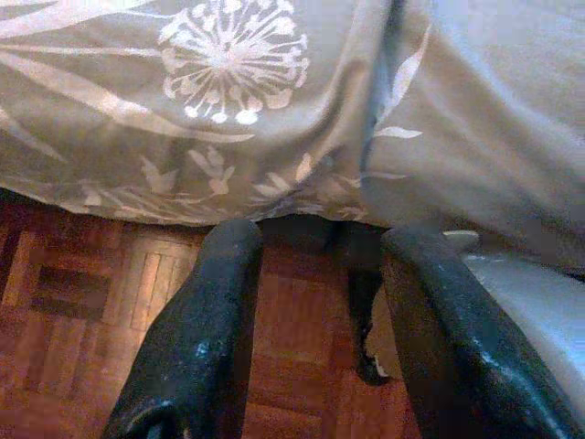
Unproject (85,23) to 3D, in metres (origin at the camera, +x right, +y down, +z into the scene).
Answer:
(-0.096, -0.091, 0.169)

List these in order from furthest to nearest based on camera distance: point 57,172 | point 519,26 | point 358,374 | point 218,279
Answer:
1. point 358,374
2. point 57,172
3. point 519,26
4. point 218,279

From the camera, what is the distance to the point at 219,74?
0.17 m

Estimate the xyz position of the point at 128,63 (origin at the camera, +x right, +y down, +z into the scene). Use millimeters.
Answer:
(-77, -73, 172)

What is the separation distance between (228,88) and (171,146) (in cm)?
4.6

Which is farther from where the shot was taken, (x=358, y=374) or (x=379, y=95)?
(x=358, y=374)

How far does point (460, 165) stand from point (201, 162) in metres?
0.13

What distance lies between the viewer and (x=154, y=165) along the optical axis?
0.21m

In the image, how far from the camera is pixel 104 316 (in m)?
0.66

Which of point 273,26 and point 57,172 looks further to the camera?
point 57,172

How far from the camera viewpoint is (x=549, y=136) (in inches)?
6.42

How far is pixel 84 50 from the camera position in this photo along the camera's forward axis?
171mm

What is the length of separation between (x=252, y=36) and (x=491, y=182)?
0.439 feet

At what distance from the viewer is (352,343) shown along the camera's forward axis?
0.64m

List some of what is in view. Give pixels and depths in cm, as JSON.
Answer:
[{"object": "wooden parquet floor", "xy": [83, 303], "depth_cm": 66.7}]

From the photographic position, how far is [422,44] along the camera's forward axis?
162 millimetres

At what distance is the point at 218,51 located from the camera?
169 mm

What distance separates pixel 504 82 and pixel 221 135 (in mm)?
132
